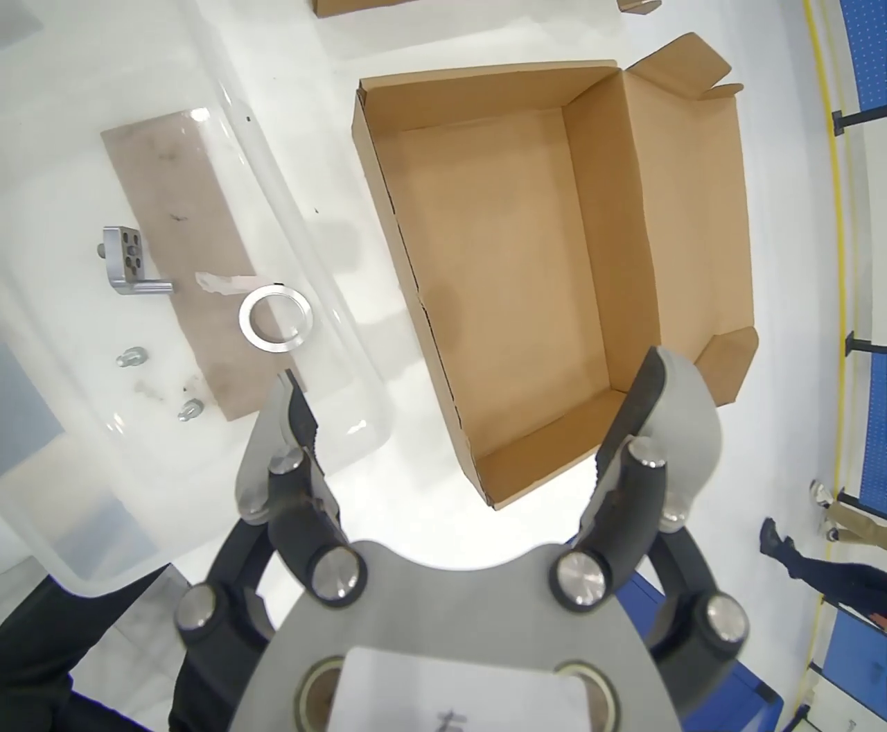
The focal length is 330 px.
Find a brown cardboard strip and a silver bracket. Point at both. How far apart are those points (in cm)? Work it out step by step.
Brown cardboard strip: at (161, 163), depth ≈ 20.6 cm
Silver bracket: at (121, 247), depth ≈ 19.1 cm
Offset across the image ≈ 6.2 cm
Depth offset = 20.6 - 19.1 = 1.5 cm
Straight-line distance = √(offset across the image² + depth offset²) = √(6.2² + 1.5²) = 6.4 cm
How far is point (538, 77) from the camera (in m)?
0.242
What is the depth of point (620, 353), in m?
0.366
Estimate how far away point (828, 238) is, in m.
1.976
